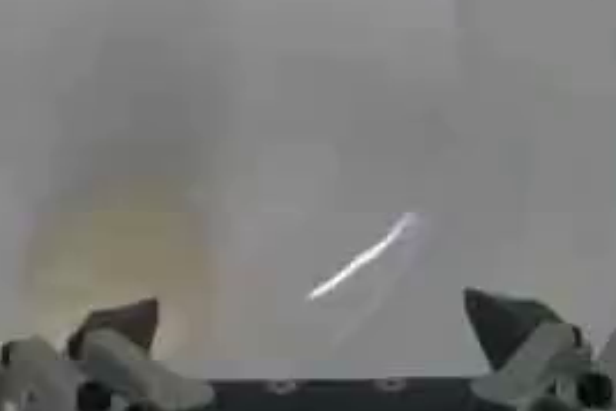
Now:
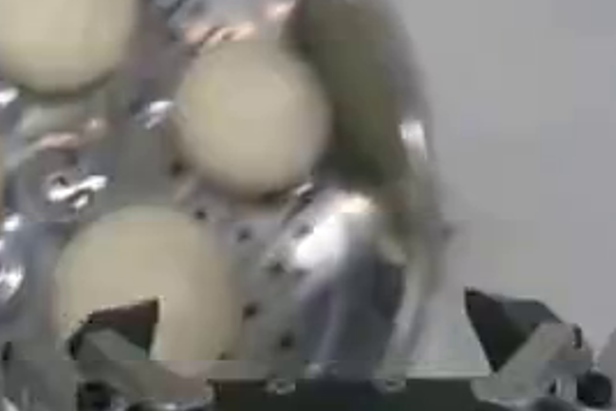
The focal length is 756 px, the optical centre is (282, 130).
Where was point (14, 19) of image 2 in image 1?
out of view
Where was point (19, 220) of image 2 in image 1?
out of view
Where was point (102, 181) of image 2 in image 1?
out of view
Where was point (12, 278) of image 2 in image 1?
out of view
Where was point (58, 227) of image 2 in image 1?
out of view
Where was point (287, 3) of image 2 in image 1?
out of view
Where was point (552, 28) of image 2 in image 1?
out of view
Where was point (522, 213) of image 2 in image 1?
out of view
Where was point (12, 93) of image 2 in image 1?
out of view
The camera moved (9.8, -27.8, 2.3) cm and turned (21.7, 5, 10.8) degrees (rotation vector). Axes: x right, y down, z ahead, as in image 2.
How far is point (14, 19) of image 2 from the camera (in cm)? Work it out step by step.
Match in image 1: out of view, so can't triangulate
Depth by eye ≈ 30.2 cm
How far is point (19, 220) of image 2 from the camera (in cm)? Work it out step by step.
Match in image 1: out of view, so can't triangulate
Depth by eye ≈ 30.8 cm
